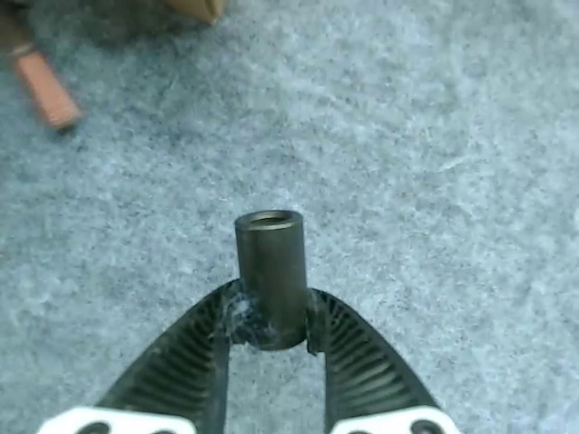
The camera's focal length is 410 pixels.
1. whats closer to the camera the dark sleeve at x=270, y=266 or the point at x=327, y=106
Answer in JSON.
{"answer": "dark sleeve at x=270, y=266"}
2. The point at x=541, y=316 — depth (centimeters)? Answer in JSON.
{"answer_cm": 15.4}
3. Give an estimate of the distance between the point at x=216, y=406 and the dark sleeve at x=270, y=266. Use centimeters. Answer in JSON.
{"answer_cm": 3.4}
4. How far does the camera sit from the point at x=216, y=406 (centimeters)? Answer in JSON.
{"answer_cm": 8.0}
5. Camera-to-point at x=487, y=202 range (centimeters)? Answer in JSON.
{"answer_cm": 15.3}
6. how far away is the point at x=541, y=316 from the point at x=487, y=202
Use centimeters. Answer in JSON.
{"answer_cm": 4.7}
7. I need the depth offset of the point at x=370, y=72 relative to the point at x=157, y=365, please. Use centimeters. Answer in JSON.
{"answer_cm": 6.9}
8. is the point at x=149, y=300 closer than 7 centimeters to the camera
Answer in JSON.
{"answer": false}
